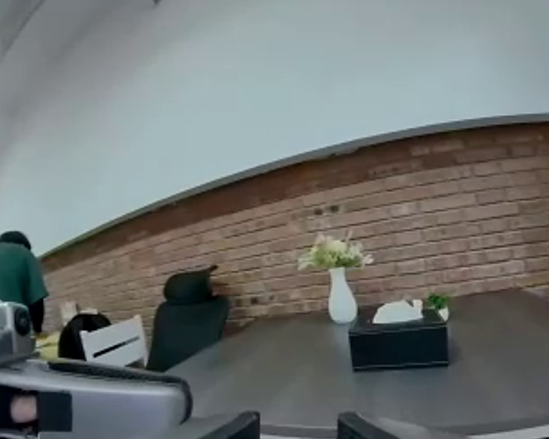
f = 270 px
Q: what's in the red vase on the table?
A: the vase is white, and it has pale flowers in it
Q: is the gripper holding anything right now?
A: no, there's nothing visible between its dark fingers at the bottom edge.
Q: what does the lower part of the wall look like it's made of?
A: reddish-brown brick
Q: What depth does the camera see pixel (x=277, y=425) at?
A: It's about 0.369 m away.
